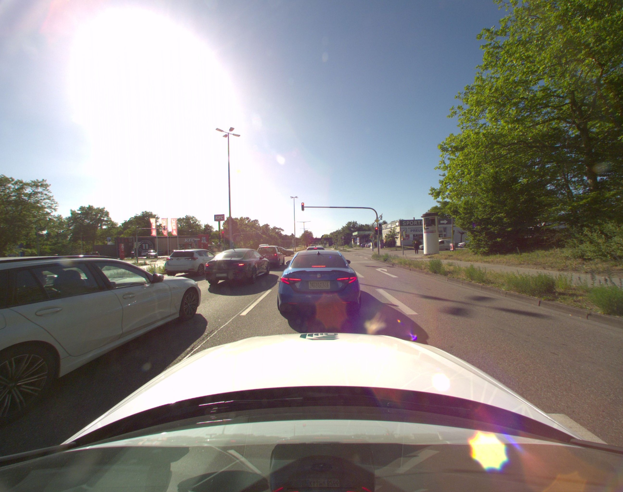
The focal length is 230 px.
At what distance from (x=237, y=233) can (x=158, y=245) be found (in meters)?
22.3

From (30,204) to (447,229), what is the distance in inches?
2618

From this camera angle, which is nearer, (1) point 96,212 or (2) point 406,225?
(2) point 406,225

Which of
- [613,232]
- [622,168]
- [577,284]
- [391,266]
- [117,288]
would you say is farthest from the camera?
[391,266]

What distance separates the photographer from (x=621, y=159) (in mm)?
9939

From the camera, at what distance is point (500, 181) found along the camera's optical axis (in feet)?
45.1

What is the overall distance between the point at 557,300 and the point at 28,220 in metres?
34.3

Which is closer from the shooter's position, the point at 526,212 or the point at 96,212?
the point at 526,212

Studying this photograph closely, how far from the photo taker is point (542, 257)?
11.2m

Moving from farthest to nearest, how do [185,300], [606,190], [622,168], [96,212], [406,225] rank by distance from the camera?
[96,212] > [406,225] > [606,190] > [622,168] > [185,300]

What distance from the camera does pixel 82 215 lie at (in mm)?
75333

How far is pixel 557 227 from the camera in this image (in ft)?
43.0

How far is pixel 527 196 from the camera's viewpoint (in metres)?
12.4

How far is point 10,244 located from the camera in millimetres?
20433

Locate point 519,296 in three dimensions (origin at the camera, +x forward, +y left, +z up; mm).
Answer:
(6330, -5538, -1398)

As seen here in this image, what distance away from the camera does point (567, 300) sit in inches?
210

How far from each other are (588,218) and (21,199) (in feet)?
124

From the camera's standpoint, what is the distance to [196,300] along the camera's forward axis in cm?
516

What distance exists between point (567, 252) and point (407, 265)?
703 cm

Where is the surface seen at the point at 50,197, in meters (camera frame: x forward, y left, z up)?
(21.84, 24.85, 4.35)

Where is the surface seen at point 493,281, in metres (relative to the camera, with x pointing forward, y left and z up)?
(7.88, -6.00, -1.25)

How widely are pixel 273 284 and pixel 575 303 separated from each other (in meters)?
8.53

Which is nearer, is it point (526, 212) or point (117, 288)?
point (117, 288)
